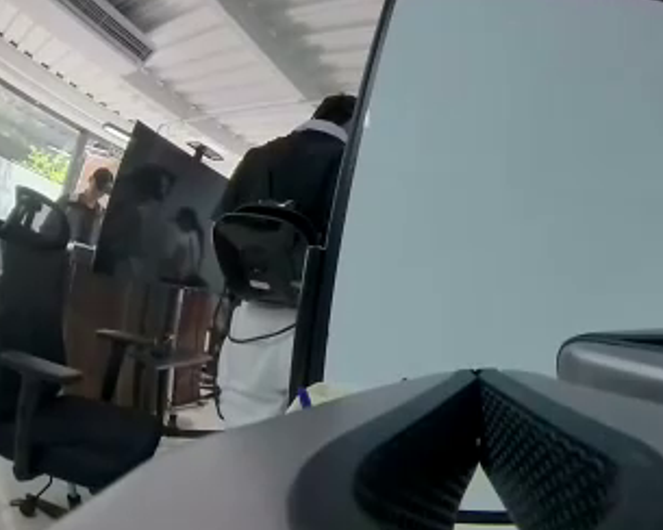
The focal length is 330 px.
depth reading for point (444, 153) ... 39.9 cm
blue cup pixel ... not in this picture
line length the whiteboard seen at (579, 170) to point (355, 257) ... 31.6 cm
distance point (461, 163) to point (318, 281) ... 23.9 cm
